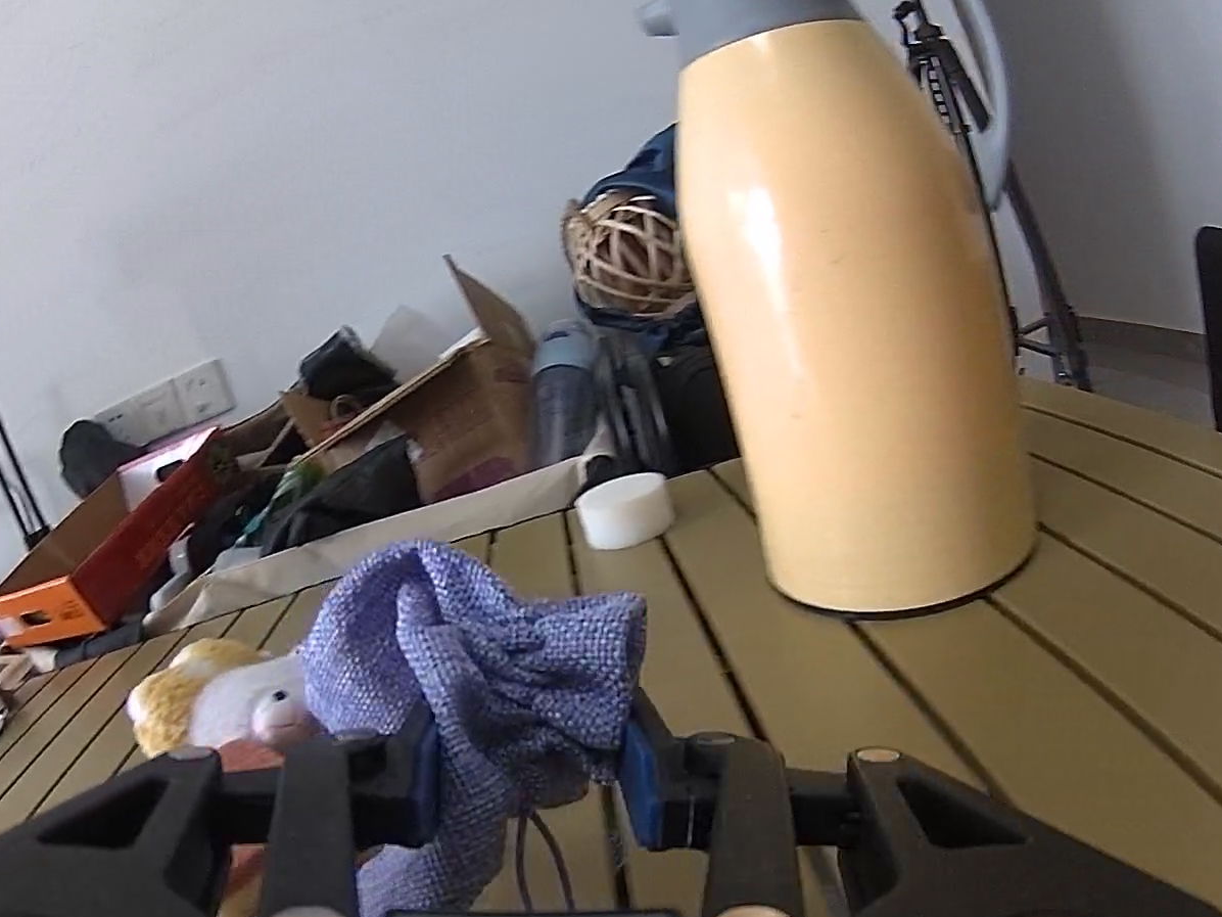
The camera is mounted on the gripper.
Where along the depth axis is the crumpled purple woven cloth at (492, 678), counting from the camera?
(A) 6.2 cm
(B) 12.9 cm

B

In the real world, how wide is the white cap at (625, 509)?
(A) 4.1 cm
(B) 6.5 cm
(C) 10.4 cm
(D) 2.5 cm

B

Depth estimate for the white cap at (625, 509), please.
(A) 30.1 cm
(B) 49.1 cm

B

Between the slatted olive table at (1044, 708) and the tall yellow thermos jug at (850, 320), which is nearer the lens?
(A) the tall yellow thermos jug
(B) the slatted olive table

B

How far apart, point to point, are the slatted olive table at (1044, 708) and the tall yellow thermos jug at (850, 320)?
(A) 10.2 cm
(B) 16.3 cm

B

